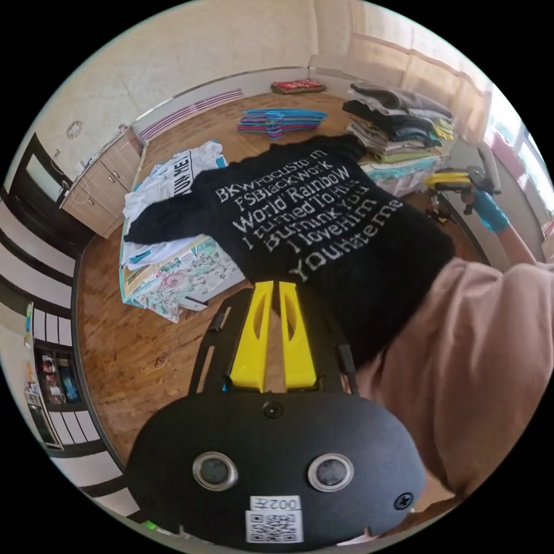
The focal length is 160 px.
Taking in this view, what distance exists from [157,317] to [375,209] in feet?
4.772

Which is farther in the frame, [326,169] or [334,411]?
[326,169]

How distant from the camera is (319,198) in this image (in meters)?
0.446

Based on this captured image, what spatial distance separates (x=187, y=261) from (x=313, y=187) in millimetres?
490

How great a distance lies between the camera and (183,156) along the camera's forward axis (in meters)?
0.679

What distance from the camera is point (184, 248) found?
1.615 feet

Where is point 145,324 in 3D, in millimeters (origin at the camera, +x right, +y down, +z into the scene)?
(-1092, 341, 1024)

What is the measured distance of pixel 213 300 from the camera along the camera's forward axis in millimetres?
1043

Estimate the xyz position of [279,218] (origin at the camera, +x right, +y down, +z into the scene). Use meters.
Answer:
(0.000, -0.176, 0.432)

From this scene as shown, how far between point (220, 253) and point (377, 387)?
1.980ft

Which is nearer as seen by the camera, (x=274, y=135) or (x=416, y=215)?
(x=416, y=215)

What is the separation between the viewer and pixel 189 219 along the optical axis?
0.468 meters

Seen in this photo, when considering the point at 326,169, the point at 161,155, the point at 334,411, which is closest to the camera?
the point at 334,411

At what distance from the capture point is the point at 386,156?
0.532 meters

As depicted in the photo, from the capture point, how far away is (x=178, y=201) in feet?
1.664

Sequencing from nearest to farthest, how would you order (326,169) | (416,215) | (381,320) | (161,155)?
(381,320) → (416,215) → (326,169) → (161,155)

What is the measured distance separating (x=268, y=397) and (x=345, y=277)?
291 millimetres

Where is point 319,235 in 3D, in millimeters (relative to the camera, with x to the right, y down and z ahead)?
(93, -109, 368)

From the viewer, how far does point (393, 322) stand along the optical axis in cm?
23.3

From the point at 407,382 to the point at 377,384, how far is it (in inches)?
2.14

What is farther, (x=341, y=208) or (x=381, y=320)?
(x=341, y=208)

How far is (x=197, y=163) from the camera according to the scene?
2.118 ft

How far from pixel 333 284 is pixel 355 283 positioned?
0.145 ft
